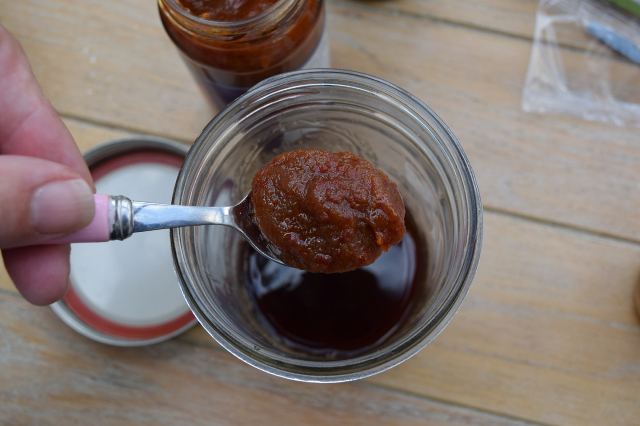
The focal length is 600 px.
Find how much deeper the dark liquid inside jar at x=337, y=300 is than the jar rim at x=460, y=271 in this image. 37 mm
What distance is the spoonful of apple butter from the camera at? 167 mm
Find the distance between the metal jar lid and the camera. 236 mm
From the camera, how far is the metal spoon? 163 mm
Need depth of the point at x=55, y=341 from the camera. 237 mm
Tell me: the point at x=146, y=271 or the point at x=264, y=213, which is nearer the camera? the point at x=264, y=213
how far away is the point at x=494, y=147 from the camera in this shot 242 mm
